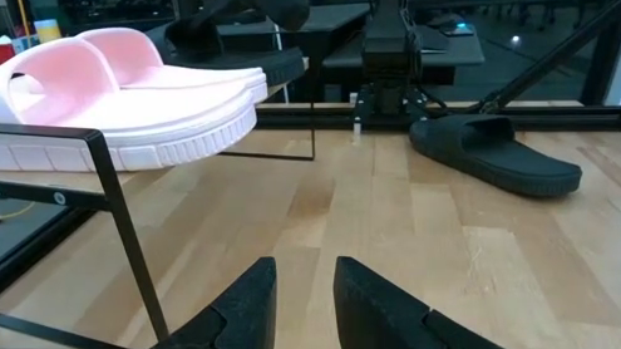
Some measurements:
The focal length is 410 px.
Moving straight at a fixed speed, which of the black slide located at [468, 141] or the pink slide located at [169, 126] would take the camera fewer seconds to touch?
Answer: the pink slide
If a cursor moved straight across the picture from left to right, would it pass the black slide located at [468, 141] before the pink slide located at [169, 126]?
Answer: no
If the black slide located at [468, 141] tows the pink slide located at [169, 126] behind it, which way is the pair heading in the image, left or right?
Answer: right
To touch the black slide located at [468, 141], would the camera have to travel farther than the pink slide located at [169, 126] is from it?
Answer: yes
